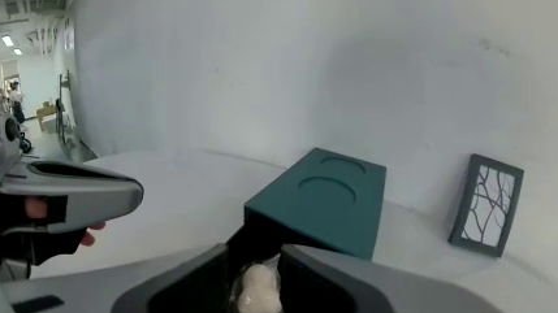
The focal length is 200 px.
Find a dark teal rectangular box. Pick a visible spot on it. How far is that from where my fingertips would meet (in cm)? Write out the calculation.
Where the fingertips would meet: pixel (239, 239), depth ≈ 10.7 cm
Dark teal rectangular box: pixel (321, 198), depth ≈ 24.5 cm
Ahead = object depth − fingertip depth = 24.5 − 10.7 = 13.8 cm
Right of the fingertips ≈ 9.9 cm
Down from the fingertips ≈ 1.3 cm
Distance = √(ahead² + right² + down²) = √(13.8² + 9.9² + 1.3²) = 17.0 cm
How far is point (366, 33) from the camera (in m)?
0.28
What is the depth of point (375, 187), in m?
0.26
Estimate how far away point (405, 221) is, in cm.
28.7
